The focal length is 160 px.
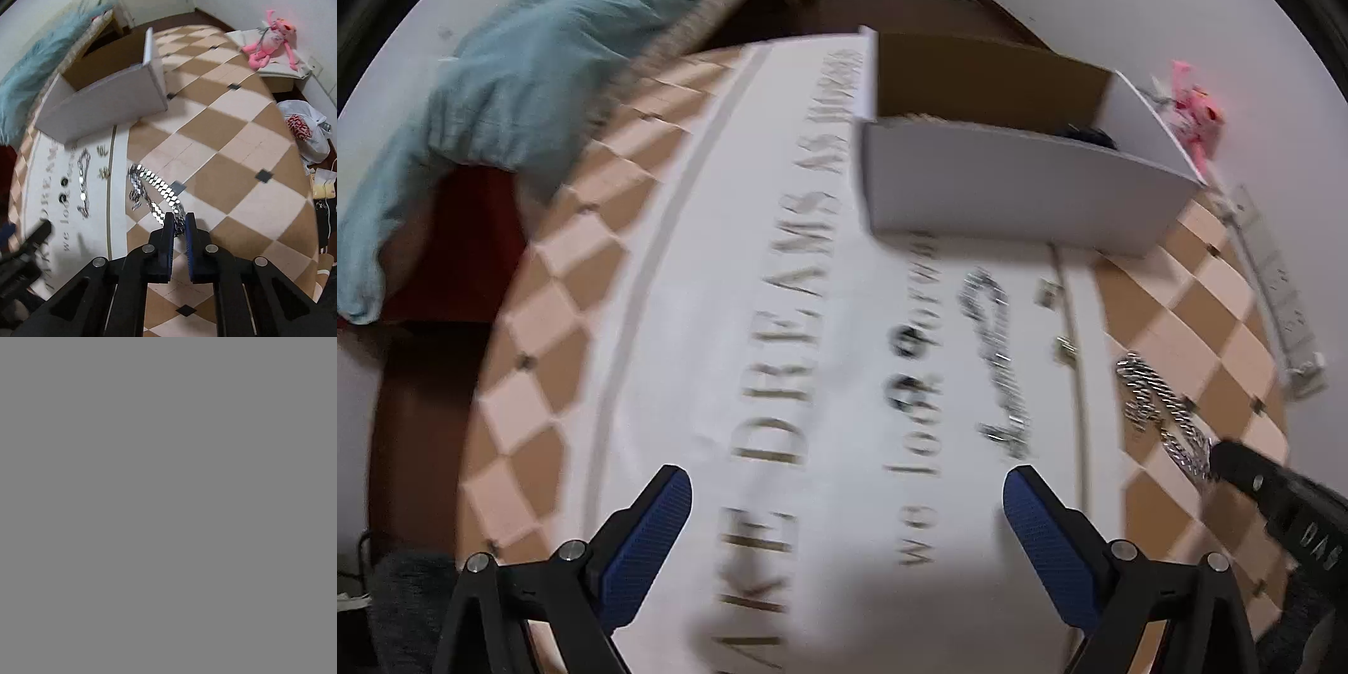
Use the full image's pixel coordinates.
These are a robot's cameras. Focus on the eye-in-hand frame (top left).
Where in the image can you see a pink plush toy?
(271,38)

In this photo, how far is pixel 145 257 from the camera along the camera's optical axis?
2.62 inches

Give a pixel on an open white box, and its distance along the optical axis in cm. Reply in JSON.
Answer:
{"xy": [102, 104], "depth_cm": 15.9}

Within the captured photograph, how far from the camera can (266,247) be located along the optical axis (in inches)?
4.19

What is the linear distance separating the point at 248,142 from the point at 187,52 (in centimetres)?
20.4

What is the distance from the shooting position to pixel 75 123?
18.0cm

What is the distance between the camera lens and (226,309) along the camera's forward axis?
1.37 inches

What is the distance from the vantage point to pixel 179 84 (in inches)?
7.76

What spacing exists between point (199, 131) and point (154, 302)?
18.1 centimetres

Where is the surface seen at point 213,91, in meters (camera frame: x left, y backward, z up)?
(-0.055, -0.178, 0.098)

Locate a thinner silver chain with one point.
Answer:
(83, 179)

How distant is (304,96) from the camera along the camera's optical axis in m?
0.510

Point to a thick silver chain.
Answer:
(157,185)

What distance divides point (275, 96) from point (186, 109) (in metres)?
0.708

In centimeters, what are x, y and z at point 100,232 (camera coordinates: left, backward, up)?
(7.4, -15.3, -6.9)

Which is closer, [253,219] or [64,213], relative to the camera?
[253,219]

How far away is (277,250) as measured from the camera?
0.102 metres

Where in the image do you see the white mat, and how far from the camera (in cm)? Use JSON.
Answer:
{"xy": [51, 182], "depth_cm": 20.5}

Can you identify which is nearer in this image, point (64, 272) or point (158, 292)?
point (158, 292)

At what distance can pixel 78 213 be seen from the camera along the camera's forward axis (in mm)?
169

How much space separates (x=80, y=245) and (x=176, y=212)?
0.125m

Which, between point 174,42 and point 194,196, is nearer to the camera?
point 194,196

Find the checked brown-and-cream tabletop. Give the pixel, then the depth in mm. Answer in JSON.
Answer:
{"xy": [232, 156], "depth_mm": 144}
